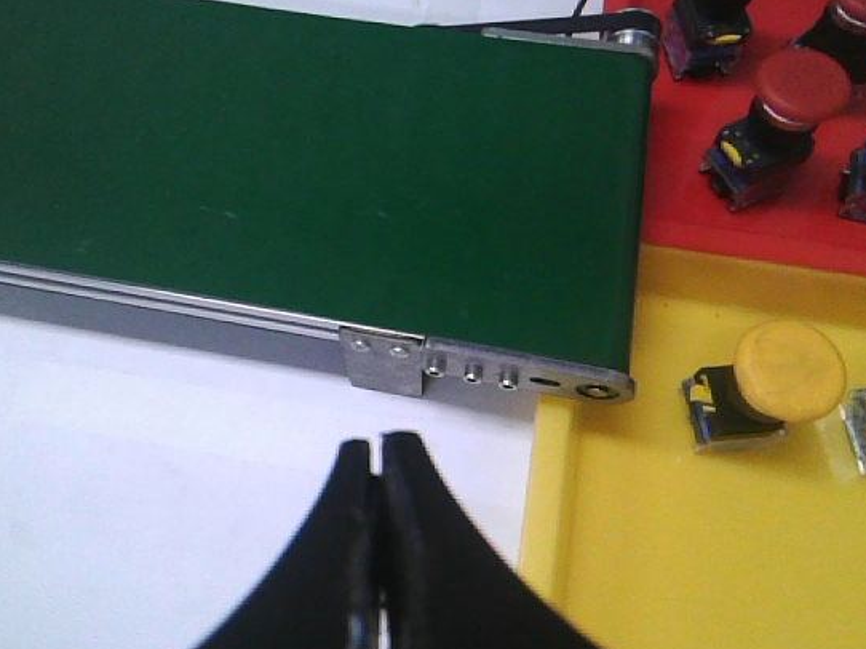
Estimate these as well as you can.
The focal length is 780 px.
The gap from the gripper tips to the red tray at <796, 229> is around 34.3 cm.
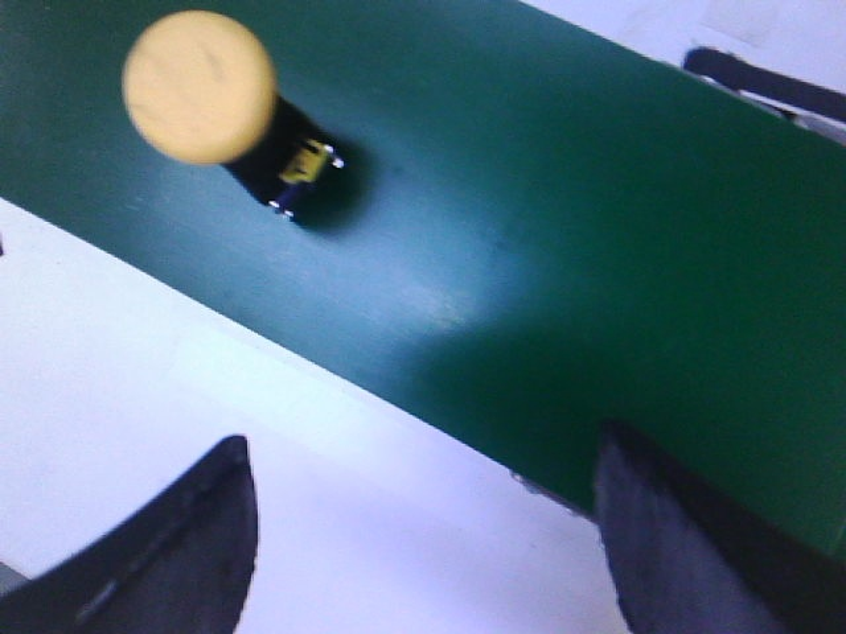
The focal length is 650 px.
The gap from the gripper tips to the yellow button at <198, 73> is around 8.0 cm.
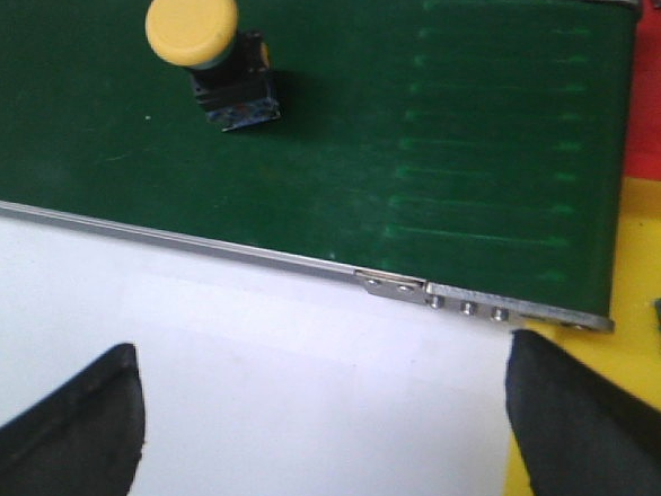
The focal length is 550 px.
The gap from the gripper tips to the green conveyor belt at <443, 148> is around 17.5 cm.
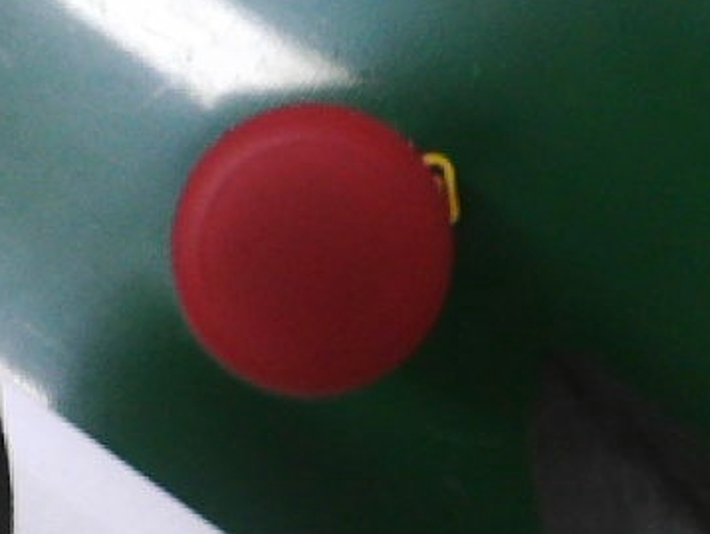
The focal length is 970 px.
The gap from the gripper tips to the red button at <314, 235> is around 3.5 cm.
